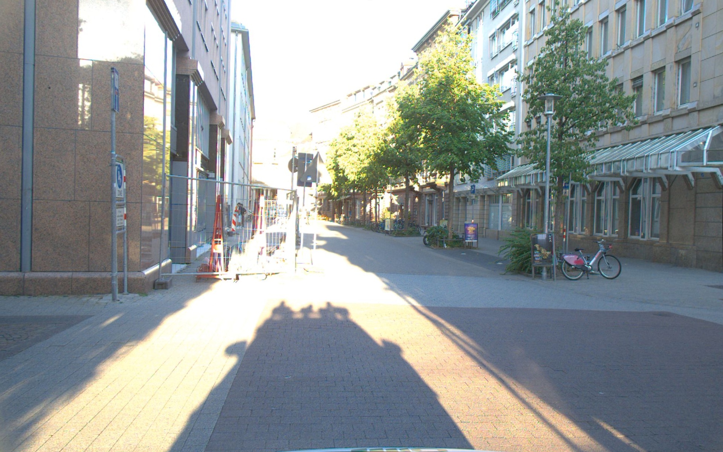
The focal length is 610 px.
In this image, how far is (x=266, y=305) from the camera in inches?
392

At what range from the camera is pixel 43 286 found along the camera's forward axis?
1013cm

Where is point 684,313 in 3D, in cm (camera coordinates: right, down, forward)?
(580, 158, 1112)

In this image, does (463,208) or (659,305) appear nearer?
(659,305)

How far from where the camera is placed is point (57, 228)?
1030cm

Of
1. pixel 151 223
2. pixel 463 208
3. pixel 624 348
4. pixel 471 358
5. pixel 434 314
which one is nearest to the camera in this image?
pixel 471 358

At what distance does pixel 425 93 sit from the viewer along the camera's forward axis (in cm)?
3478

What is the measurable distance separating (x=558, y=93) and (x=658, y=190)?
7217 millimetres

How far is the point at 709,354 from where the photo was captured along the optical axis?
737cm

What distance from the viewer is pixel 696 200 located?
1987cm

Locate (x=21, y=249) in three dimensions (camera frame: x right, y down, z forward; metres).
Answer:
(-5.80, 0.44, 10.18)

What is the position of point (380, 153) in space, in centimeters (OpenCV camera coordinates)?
(94, -475, 4416)

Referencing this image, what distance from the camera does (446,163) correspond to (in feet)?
97.4

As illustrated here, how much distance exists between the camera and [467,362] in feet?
22.2

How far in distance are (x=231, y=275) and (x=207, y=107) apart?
14296mm

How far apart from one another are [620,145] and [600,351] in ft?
61.6

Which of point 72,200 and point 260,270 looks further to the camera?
point 260,270

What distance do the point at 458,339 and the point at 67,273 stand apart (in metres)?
6.76

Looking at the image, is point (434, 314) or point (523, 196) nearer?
point (434, 314)

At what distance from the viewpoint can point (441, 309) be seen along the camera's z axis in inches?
424

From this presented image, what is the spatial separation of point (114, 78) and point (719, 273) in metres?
16.8

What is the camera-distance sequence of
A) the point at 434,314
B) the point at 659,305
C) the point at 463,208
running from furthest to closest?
the point at 463,208 > the point at 659,305 > the point at 434,314

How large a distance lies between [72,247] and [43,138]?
71.1 inches
